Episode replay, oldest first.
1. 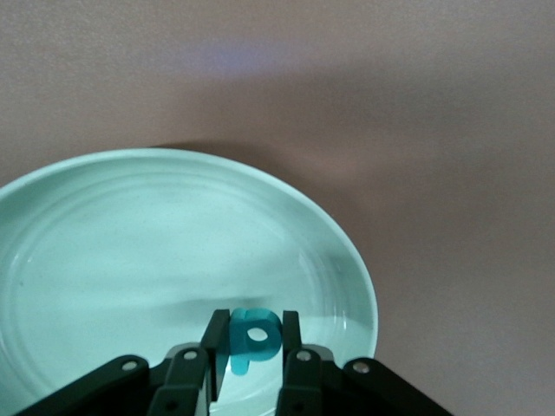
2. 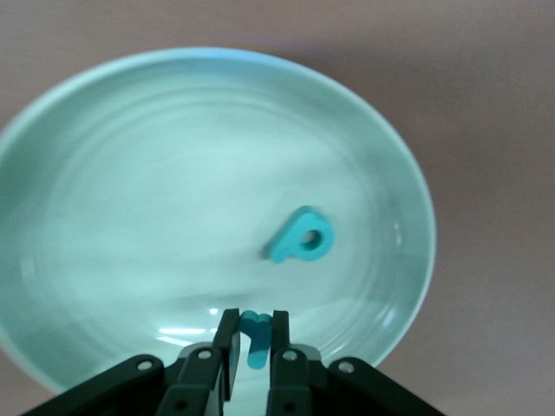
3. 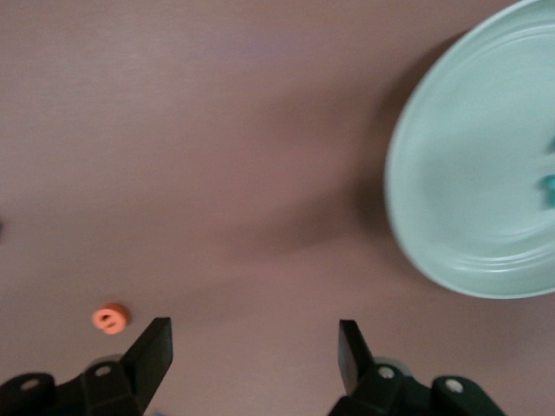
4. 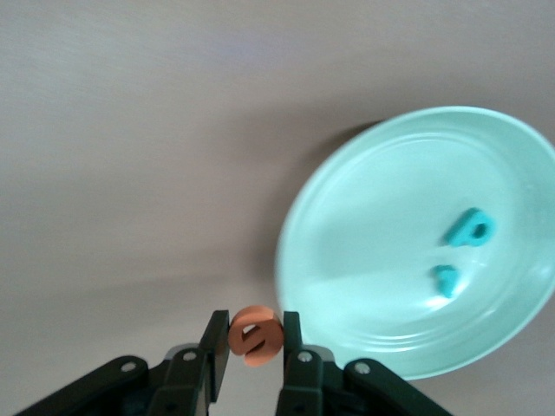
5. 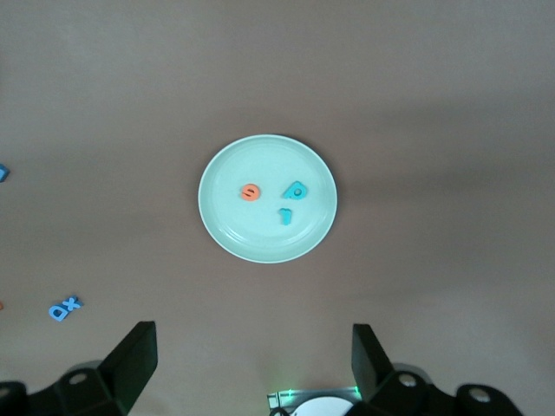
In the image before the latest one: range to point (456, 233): 9.0 inches
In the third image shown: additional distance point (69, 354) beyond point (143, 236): 1.8 inches
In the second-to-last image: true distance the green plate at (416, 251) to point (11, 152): 10.6 inches
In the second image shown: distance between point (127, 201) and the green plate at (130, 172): 0.5 inches
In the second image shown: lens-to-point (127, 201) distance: 5.9 inches
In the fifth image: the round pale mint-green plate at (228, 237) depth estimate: 20.4 inches
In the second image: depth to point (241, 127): 5.6 inches
